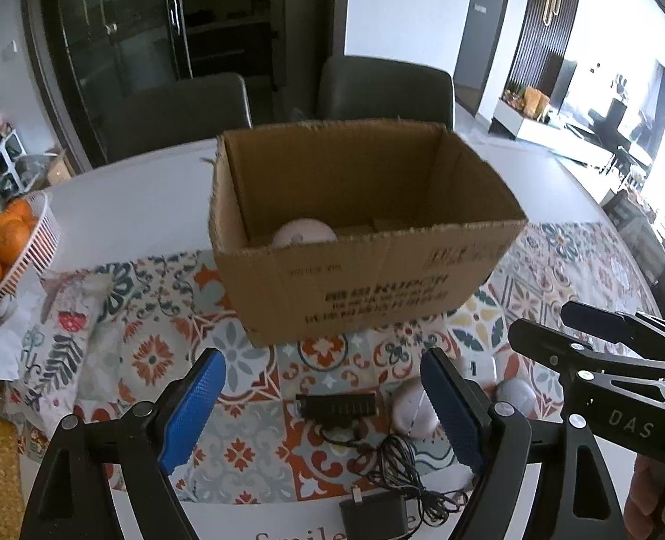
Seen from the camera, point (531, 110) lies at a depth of 69.3 in.
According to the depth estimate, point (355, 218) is 13.7 in from the camera.
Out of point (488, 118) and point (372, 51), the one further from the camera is point (488, 118).
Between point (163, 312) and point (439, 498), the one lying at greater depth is point (163, 312).
